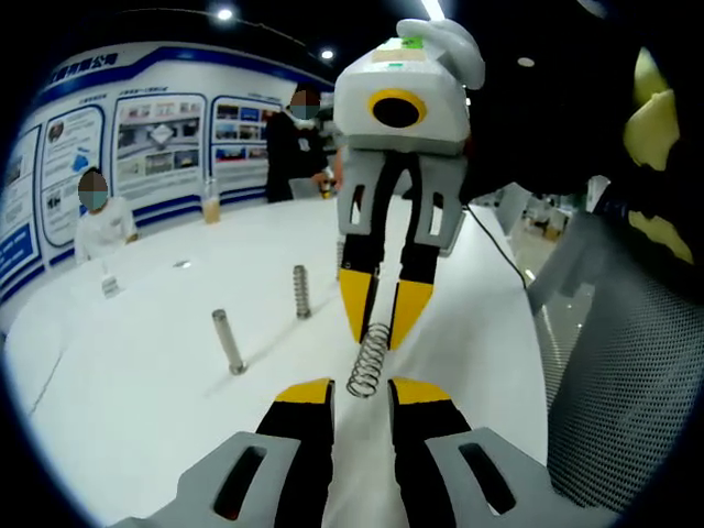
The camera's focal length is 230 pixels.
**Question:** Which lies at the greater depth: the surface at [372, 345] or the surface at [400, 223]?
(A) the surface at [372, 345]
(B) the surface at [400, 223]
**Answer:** (B)

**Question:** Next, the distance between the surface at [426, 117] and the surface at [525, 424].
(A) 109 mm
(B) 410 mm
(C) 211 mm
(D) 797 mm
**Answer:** (C)

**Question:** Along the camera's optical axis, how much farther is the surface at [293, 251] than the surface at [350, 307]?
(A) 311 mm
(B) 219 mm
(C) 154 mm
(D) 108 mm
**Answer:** (A)

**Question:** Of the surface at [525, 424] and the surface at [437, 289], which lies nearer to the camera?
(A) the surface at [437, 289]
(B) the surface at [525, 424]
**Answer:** (B)

